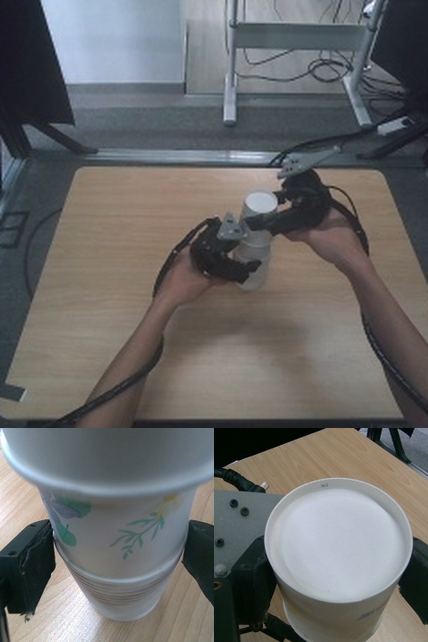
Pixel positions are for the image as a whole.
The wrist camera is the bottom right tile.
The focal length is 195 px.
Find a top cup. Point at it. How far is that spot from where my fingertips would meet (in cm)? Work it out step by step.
Where the fingertips would meet: at (333, 546), depth ≈ 11.2 cm
Top cup: at (339, 548), depth ≈ 7.6 cm
Forward = object depth - fingertip depth = 7.6 - 11.2 = -3.6 cm
Right of the fingertips ≈ 0.0 cm
Down from the fingertips ≈ -0.1 cm
Straight-line distance = √(forward² + right² + down²) = √((-3.6)² + 0.0² + (-0.1)²) = 3.6 cm
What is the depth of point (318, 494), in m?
0.090
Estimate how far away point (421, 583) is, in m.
0.075
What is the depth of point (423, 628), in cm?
25.3
